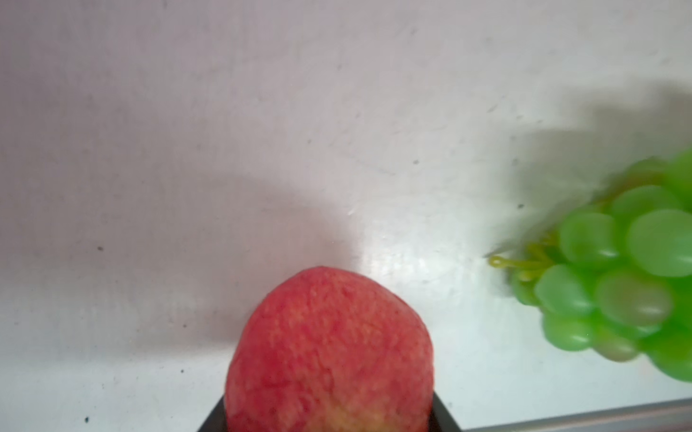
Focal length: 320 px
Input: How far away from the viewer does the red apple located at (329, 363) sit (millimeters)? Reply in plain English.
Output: The z-distance from the camera to the red apple located at (329, 363) is 70 mm.
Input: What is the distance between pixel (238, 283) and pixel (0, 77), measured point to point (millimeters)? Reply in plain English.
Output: The real-world distance between pixel (238, 283) and pixel (0, 77) is approximately 92 mm.
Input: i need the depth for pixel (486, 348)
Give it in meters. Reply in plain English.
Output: In this image, the depth of pixel (486, 348) is roughly 0.156 m.
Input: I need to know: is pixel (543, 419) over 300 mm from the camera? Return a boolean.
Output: False
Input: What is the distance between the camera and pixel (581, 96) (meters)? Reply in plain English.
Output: In camera coordinates, pixel (581, 96) has a depth of 0.135 m.
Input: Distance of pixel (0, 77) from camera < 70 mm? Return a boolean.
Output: False
